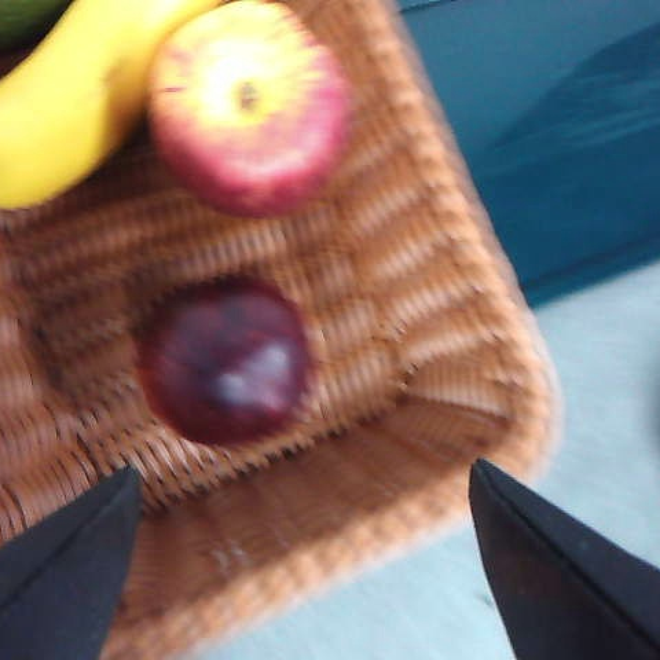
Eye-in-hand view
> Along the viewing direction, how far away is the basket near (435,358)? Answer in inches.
10 inches
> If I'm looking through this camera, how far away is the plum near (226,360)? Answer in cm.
19 centimetres
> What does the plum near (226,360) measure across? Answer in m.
0.06 metres
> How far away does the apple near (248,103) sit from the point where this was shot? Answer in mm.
204 millimetres
